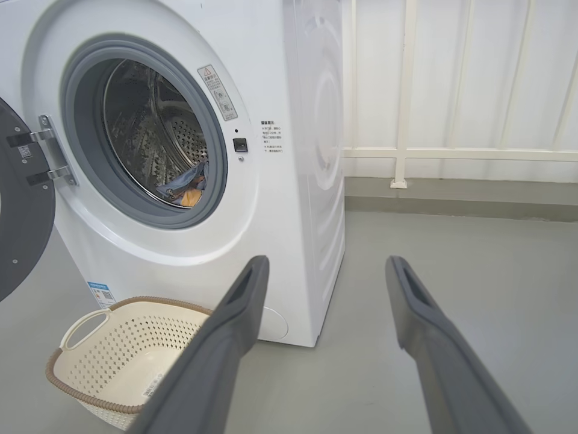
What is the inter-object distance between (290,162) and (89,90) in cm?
38.4

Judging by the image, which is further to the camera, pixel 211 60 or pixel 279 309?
pixel 279 309

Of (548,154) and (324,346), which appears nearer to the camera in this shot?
(324,346)

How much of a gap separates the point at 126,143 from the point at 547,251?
1.154 meters

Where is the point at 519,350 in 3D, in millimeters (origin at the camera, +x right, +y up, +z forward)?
(462, -268, 542)

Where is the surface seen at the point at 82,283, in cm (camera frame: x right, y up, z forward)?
(-63.1, -20.4, 95.6)

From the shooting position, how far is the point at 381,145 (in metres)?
1.122

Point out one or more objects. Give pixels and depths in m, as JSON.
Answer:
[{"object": "washing machine door", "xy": [23, 240], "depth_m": 0.553}]

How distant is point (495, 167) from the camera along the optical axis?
108.8cm

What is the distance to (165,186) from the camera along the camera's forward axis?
0.679 m

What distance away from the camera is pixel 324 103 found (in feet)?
1.796

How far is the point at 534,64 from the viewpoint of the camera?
0.871 metres

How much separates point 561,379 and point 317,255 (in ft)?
1.637

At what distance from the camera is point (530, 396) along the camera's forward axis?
0.462m

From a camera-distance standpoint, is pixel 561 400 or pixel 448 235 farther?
pixel 448 235

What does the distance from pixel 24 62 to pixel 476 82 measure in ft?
3.872

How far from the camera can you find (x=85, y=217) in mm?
628

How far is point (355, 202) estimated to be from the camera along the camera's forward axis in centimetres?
114.5
